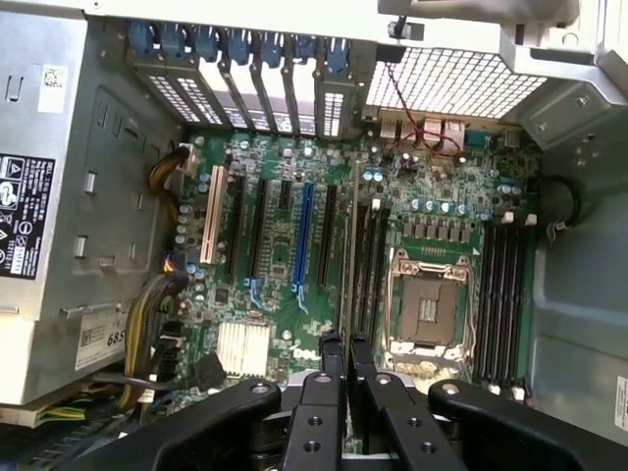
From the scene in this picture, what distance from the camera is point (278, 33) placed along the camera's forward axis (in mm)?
228

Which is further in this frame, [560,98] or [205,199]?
[205,199]

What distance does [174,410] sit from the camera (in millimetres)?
328

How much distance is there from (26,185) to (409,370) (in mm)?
303

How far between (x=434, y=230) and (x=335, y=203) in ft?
0.296

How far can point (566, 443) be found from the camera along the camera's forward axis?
7.7cm

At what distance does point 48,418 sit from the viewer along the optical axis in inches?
10.31

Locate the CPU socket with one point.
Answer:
[427,309]

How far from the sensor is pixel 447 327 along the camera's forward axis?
0.337 meters

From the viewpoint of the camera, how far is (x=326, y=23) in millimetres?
204

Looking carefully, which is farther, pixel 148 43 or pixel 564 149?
pixel 564 149

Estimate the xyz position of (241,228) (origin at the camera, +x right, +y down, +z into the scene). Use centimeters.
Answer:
(-6.3, -1.0, 34.4)

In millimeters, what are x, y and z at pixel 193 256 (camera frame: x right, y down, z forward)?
(-106, 15, 342)

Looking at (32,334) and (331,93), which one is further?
(331,93)

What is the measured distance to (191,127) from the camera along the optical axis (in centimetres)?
35.6

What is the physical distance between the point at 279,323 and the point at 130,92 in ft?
0.699

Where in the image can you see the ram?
(350, 235)

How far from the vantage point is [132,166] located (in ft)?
0.905

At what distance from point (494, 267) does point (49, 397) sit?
1.182ft
